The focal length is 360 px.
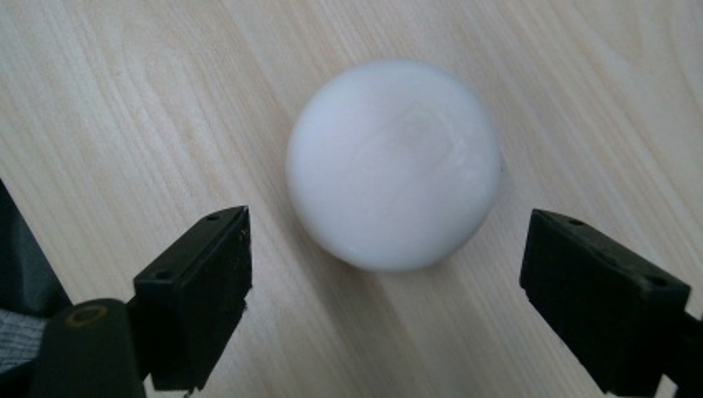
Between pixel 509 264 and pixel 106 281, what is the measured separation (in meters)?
0.16

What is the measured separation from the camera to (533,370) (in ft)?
0.47

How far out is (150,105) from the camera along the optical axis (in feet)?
0.45

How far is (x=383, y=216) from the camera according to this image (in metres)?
0.10

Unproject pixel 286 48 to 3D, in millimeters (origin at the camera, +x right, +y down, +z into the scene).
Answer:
(-25, -58, 139)

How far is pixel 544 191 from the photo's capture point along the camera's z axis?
0.465 ft

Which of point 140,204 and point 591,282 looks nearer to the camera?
point 591,282

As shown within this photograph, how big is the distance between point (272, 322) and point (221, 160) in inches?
2.61

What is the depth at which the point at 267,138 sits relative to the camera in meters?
0.14

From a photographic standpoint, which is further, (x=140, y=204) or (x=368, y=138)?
(x=140, y=204)

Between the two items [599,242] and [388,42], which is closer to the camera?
[599,242]

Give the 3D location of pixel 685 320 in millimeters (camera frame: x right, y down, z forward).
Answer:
(56, 21, 60)

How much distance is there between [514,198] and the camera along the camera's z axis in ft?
0.47

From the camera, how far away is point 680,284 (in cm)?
6.0

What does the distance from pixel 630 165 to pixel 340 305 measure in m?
0.13

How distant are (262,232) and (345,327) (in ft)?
0.16

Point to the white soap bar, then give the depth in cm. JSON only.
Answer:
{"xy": [395, 163], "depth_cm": 10.4}

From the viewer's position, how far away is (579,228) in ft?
0.26
